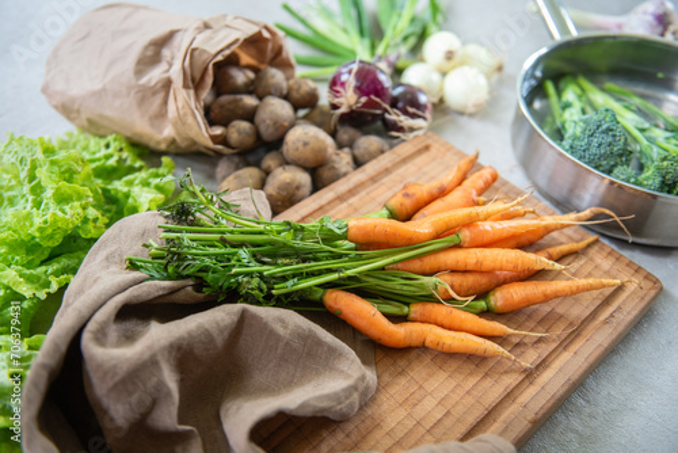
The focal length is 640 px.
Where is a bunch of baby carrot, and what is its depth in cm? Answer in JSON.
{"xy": [380, 262], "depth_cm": 44.8}
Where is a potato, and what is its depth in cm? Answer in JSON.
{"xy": [307, 145], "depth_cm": 55.6}
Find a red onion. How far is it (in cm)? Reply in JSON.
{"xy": [360, 92], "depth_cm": 60.4}
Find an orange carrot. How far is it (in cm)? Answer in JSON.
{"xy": [406, 330], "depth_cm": 45.1}
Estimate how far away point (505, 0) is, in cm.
82.8
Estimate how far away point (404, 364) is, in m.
0.46
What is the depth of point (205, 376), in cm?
41.6
